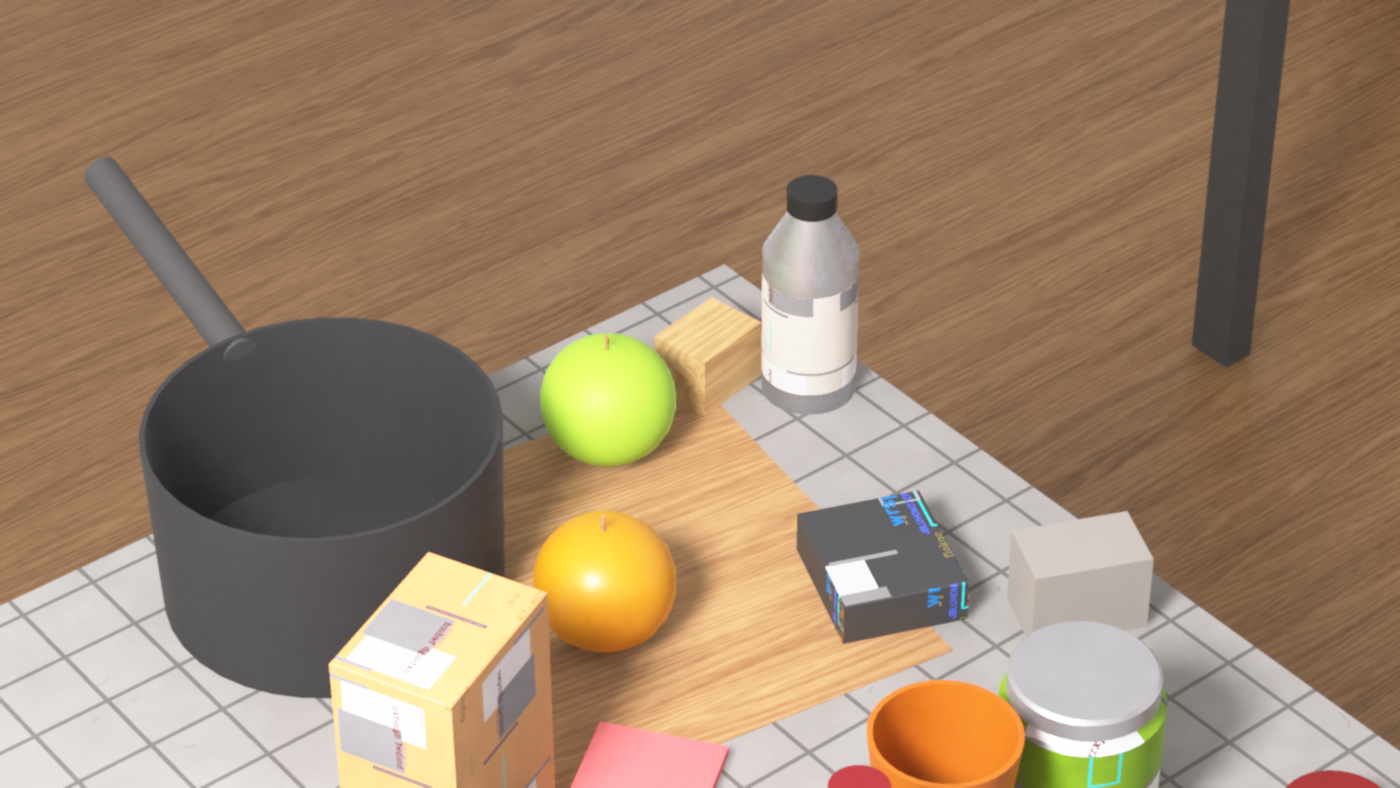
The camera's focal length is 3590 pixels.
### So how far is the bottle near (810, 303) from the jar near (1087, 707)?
0.39 m

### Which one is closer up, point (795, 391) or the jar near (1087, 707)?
the jar near (1087, 707)

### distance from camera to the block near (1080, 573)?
1.98 m

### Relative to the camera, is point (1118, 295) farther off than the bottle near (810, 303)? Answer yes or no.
yes

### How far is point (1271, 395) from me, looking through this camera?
3.43 m

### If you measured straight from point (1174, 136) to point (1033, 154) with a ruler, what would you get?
0.15 m

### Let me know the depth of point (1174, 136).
3.79 m

